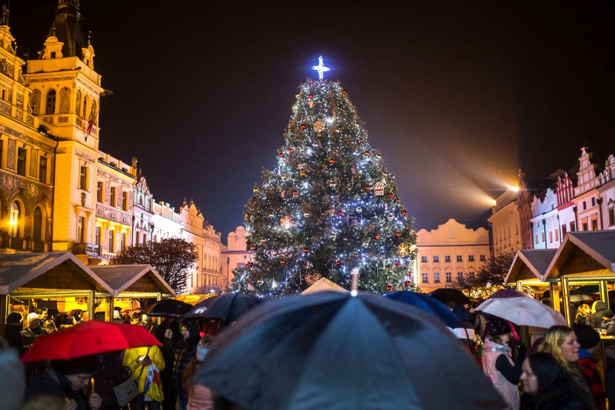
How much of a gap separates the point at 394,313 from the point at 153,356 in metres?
6.67

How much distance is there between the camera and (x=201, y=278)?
71.4 metres

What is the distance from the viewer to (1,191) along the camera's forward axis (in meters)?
31.0

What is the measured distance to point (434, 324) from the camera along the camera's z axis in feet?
9.29

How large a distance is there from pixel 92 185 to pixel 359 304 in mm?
38939

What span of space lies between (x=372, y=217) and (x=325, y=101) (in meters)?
4.37

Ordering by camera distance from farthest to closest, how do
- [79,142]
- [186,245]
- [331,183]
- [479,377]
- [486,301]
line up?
[186,245] → [79,142] → [331,183] → [486,301] → [479,377]

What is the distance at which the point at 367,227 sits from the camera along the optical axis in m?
18.7

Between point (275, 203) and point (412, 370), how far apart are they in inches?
679

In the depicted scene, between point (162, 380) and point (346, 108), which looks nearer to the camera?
point (162, 380)

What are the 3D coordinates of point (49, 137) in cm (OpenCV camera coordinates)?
(-1566, -408, 3516)

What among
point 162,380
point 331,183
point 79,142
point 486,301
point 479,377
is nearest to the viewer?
point 479,377

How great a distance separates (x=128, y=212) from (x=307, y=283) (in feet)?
101

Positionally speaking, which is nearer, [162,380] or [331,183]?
[162,380]

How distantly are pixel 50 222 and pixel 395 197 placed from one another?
937 inches

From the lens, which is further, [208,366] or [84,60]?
[84,60]

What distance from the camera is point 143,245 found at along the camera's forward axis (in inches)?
1654

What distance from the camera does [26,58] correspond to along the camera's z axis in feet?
129

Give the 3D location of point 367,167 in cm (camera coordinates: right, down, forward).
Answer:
(204, -127, 1978)

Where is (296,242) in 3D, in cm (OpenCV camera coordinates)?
(-35, 124, 1902)

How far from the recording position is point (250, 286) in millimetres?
20516

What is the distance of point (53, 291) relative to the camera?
13.9 meters

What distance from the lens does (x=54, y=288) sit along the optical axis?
41.3 ft
